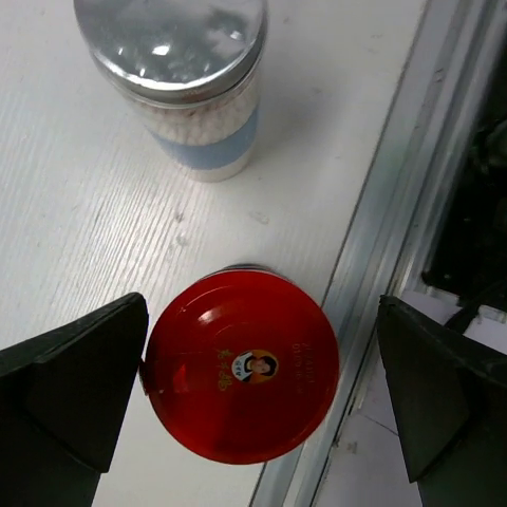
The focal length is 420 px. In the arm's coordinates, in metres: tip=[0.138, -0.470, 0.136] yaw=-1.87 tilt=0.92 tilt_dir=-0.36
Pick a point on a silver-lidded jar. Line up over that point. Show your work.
Silver-lidded jar: pixel (181, 58)
Spot straight below the gripper: (260, 304)
Gap right in the picture ≈ -0.025 m
Gap up in the picture ≈ 0.074 m
Picture right, in the arm's axes = (cos(yaw), sin(yaw)) = (cos(-1.87), sin(-1.87)) = (-0.295, -0.956)
Picture up, in the arm's axes = (-sin(yaw), cos(yaw)) = (0.956, -0.295)
Move = gap right × picture right + gap up × picture up = -0.025 × (-0.295, -0.956) + 0.074 × (0.956, -0.295) = (0.078, 0.002) m
Target = tip + move = (0.138, -0.470) + (0.078, 0.002) = (0.216, -0.468) m
Distance to move = √(0.078² + 0.002²) = 0.078 m
Lined up to begin with (within 0.02 m)? 0.078 ≥ 0.02, so no
